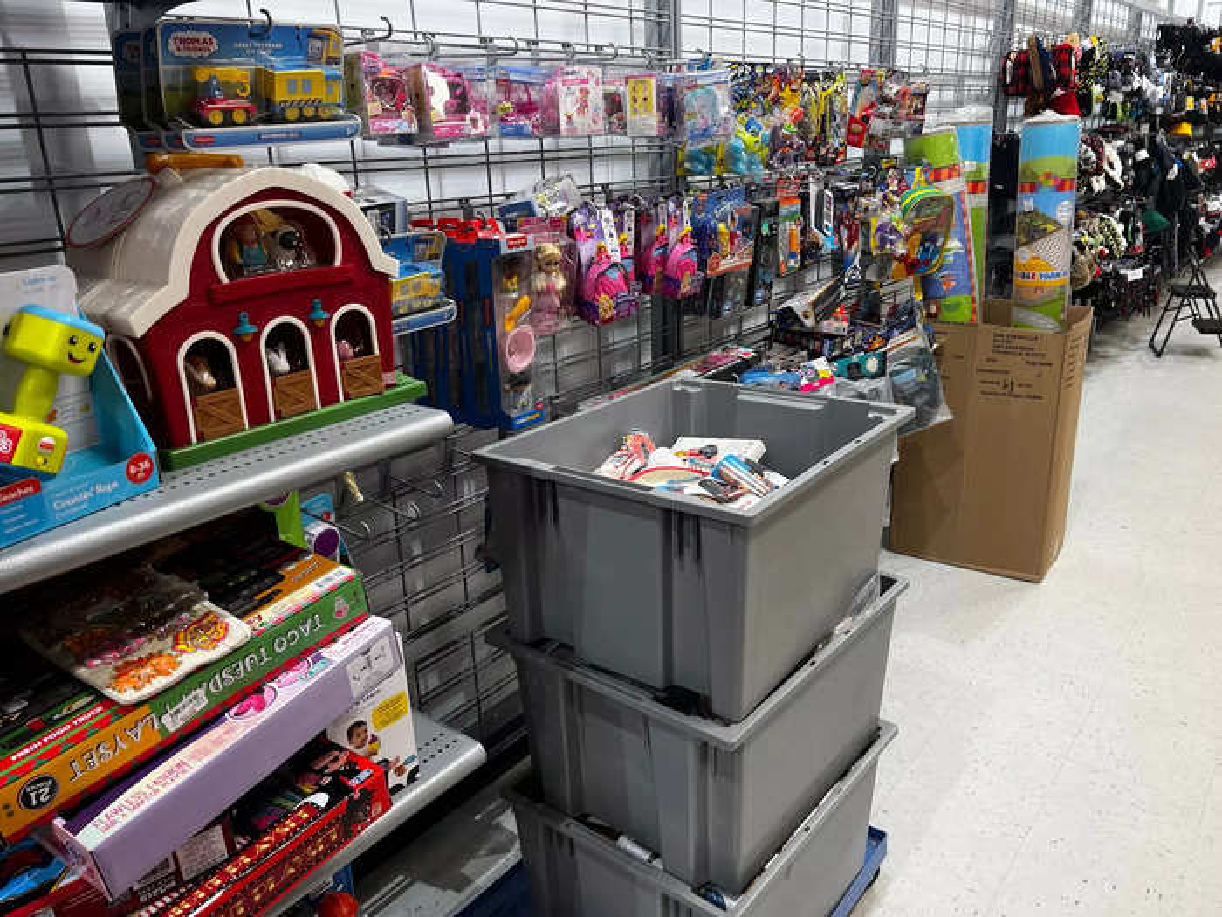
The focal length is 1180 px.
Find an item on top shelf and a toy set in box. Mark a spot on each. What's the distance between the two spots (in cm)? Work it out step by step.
Item on top shelf: at (247, 310), depth ~ 123.5 cm
Toy set in box: at (222, 758), depth ~ 116.8 cm
Gap in the image plane ~ 45.3 cm
Depth gap = 123.5 - 116.8 = 6.7 cm
Straight-line distance = sqrt(gap in the image plane**2 + depth gap**2) = sqrt(45.3**2 + 6.7**2) = 45.8 cm
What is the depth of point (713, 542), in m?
1.44
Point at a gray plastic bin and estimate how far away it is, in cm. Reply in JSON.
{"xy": [692, 545], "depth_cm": 146.5}
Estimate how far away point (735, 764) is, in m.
1.54
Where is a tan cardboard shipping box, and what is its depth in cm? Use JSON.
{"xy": [995, 448], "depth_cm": 291.4}
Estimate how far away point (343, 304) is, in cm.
131.7
